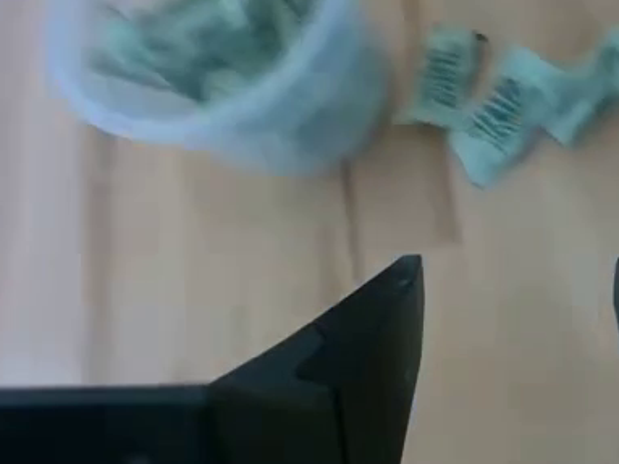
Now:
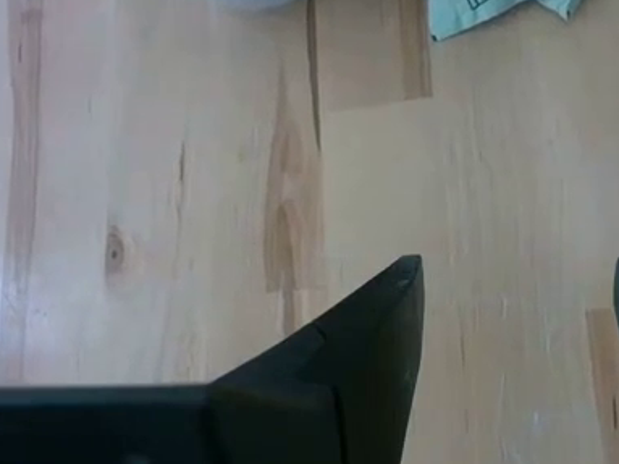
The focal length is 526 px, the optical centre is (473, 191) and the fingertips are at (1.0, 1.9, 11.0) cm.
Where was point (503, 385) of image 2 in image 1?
out of view
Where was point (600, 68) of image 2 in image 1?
[608, 200]
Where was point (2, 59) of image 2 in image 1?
[75, 228]
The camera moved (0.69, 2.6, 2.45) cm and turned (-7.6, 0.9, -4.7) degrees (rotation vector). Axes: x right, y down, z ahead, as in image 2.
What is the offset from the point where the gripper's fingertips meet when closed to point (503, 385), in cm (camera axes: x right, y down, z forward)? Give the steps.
In image 1: out of view, so can't triangulate
Estimated depth ≈ 17.0 cm
Right of the camera = (x - centre x) * depth / focal length = (503 - 473) * 17.0 / 526 = 1.0 cm
Down from the camera = (y - centre y) * depth / focal length = (385 - 191) * 17.0 / 526 = 6.3 cm
From the fingertips = (right, down, depth) - fingertips = (1.0, 6.3, 17.0) - (1.0, 1.9, 11.0) = (0.0, 4.4, 6.0) cm
If I closed now, would that point be between the fingertips? no
